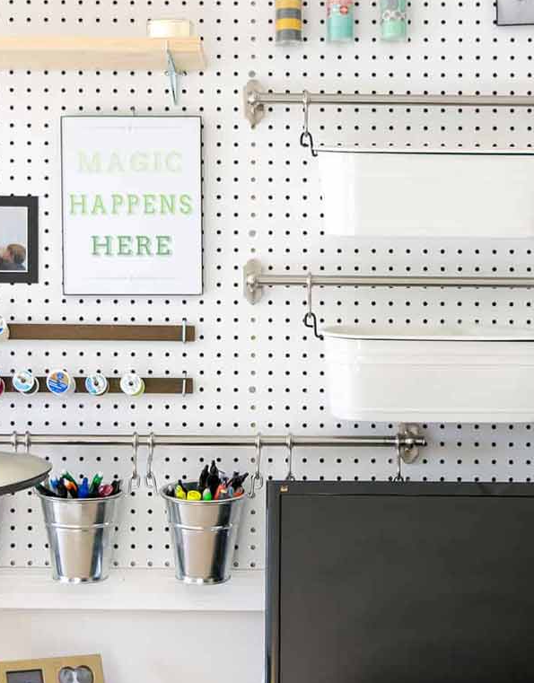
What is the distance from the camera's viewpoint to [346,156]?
1571 millimetres

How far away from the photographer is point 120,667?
170 cm

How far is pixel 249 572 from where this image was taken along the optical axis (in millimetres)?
1681

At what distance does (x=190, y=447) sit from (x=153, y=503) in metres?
0.10

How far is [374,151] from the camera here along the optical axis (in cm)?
164

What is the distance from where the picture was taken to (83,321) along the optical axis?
1.70 meters

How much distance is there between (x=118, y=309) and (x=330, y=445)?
0.38 meters

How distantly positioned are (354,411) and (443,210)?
0.31m

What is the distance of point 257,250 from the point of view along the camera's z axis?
1699 mm

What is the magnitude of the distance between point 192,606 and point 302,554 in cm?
24

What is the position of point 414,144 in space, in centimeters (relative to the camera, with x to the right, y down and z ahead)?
(22, -30, 170)

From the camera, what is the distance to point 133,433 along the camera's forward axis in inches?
66.7

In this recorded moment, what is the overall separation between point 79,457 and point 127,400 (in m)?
0.11

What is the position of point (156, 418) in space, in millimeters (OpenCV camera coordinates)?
(-169, 118, 1699)

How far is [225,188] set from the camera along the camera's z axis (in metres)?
1.70

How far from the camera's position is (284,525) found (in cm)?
153

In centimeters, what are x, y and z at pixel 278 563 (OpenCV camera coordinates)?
(2, 31, 152)

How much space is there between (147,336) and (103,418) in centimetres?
14
